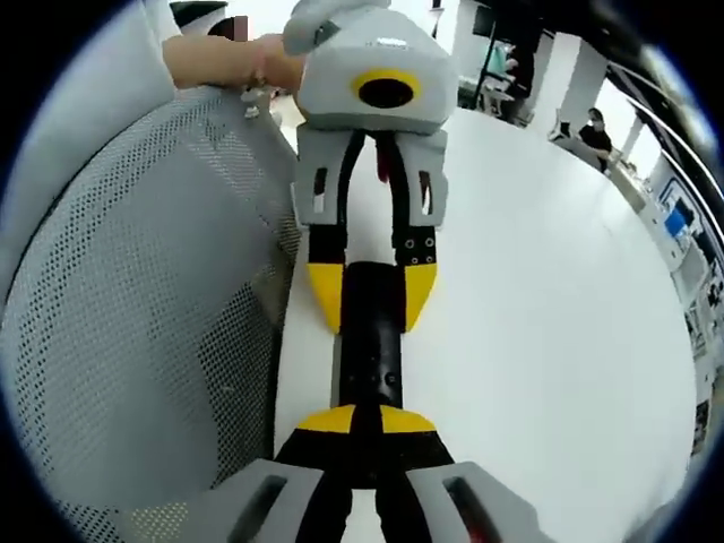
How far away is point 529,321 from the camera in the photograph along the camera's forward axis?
0.170 metres

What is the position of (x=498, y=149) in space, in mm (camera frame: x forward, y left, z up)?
(359, -270, 282)

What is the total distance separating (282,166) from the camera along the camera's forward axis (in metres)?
0.210

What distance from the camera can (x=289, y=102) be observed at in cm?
264.9

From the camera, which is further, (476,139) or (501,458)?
(476,139)

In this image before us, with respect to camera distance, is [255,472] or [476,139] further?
[476,139]

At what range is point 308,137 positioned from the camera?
0.388ft

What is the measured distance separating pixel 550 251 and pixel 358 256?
22.9 cm

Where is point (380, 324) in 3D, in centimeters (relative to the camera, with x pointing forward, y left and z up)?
(15.1, -1.1, -2.1)

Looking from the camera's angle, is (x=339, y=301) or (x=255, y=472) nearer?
(x=255, y=472)

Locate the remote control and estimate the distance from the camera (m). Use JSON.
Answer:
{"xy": [371, 339], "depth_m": 0.144}

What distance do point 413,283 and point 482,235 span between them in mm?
129

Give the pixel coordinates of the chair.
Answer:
(136, 339)

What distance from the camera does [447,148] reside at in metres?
0.322

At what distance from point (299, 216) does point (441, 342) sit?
4.96 inches

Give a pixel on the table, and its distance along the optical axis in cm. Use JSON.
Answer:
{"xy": [566, 339], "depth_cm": 16.1}

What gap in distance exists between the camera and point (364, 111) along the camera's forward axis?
93 millimetres

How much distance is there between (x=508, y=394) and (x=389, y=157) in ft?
0.607

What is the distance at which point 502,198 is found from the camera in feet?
0.856

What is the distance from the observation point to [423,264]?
14.1 cm
